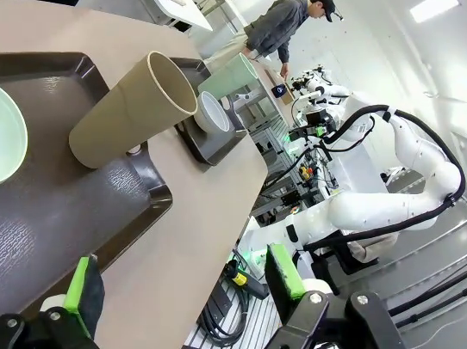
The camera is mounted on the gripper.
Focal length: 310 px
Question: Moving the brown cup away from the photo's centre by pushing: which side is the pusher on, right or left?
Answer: right

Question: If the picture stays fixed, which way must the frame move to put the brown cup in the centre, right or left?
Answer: left

